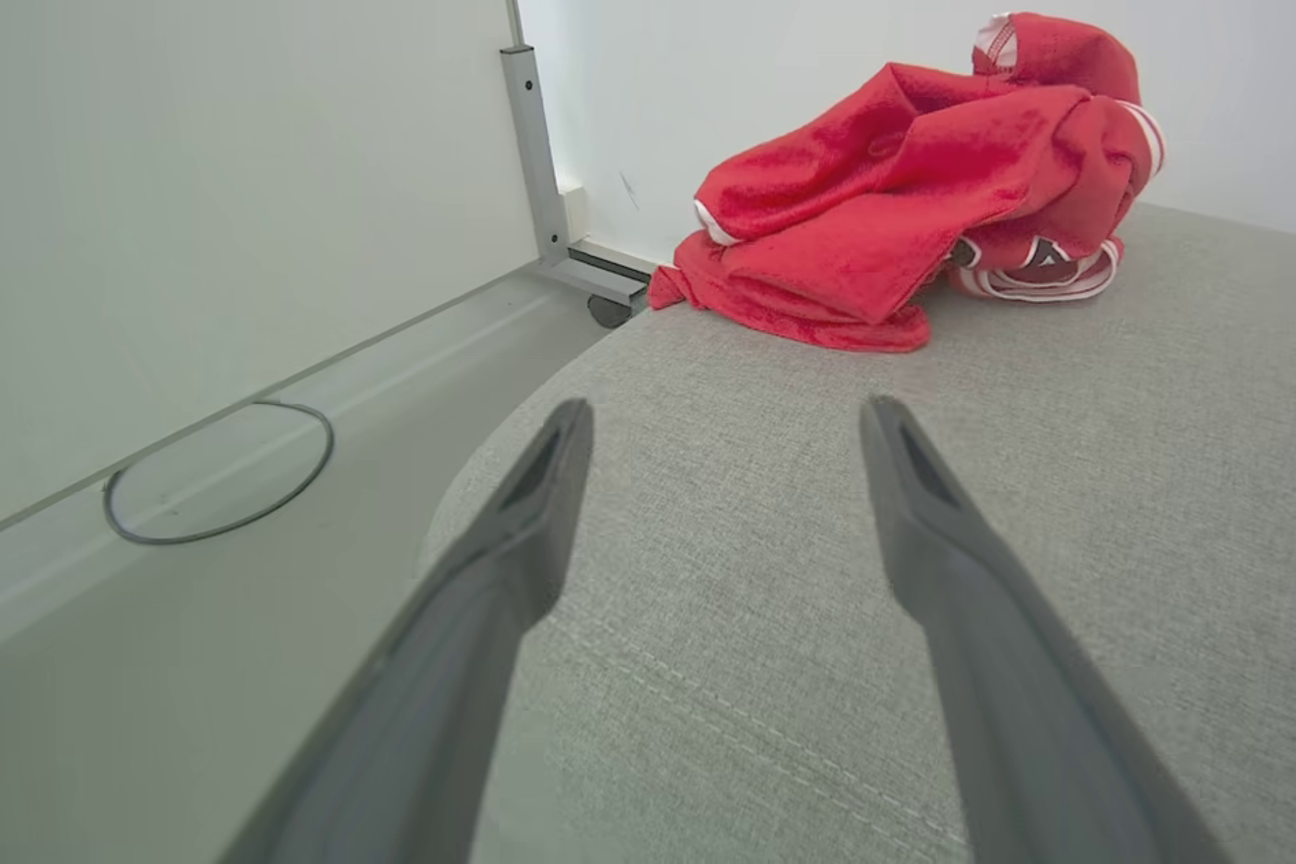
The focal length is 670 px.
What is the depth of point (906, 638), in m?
0.22
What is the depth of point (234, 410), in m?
0.74
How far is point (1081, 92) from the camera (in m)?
0.29
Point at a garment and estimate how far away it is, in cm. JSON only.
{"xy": [965, 174], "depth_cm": 31.2}
